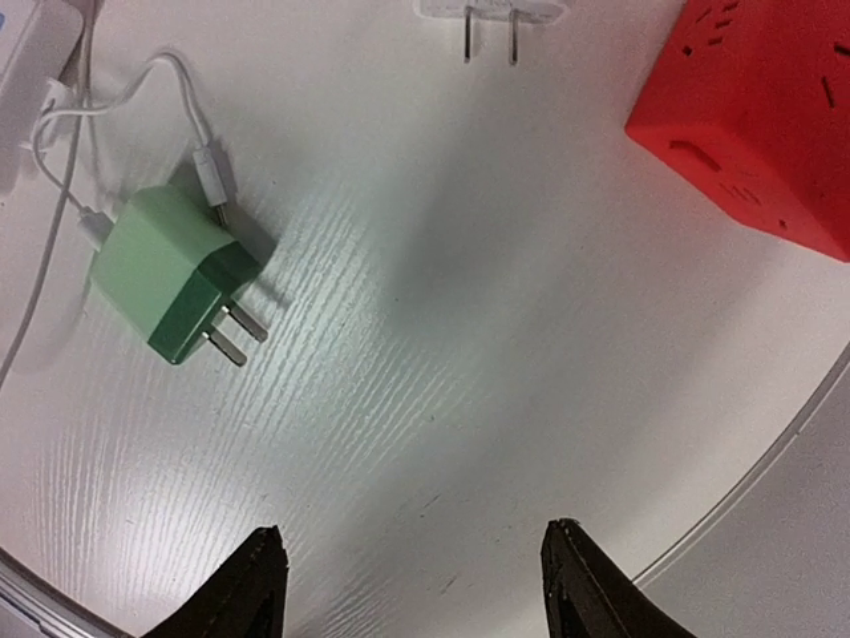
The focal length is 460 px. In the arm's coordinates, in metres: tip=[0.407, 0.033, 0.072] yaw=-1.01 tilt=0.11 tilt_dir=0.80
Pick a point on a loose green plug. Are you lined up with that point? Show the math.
Loose green plug: pixel (166, 266)
Where the gripper would land: (417, 394)
Offset right in the image ≈ -0.076 m
Offset up in the image ≈ 0.055 m
Image right, in the arm's axes = (cos(yaw), sin(yaw)) = (cos(-1.01), sin(-1.01)) = (0.532, -0.847)
Image up, in the arm's axes = (-sin(yaw), cos(yaw)) = (0.847, 0.532)
Move = offset right × image right + offset up × image up = -0.076 × (0.532, -0.847) + 0.055 × (0.847, 0.532) = (0.006, 0.094) m
Target = tip + move = (0.407, 0.033) + (0.006, 0.094) = (0.413, 0.127) m
Length of the move = √(0.006² + 0.094²) = 0.094 m
Lined up (within 0.02 m)? 0.094 ≥ 0.02, so no
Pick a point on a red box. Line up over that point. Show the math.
Red box: pixel (757, 120)
Where the gripper would land: (417, 394)
Offset right in the image ≈ 0.073 m
Offset up in the image ≈ 0.094 m
Image right, in the arm's axes = (cos(yaw), sin(yaw)) = (cos(-1.01), sin(-1.01)) = (0.532, -0.847)
Image up, in the arm's axes = (-sin(yaw), cos(yaw)) = (0.847, 0.532)
Move = offset right × image right + offset up × image up = 0.073 × (0.532, -0.847) + 0.094 × (0.847, 0.532) = (0.118, -0.012) m
Target = tip + move = (0.407, 0.033) + (0.118, -0.012) = (0.525, 0.021) m
Length of the move = √(0.118² + (-0.012)²) = 0.119 m
Already lined up (within 0.02 m)? 0.119 ≥ 0.02, so no
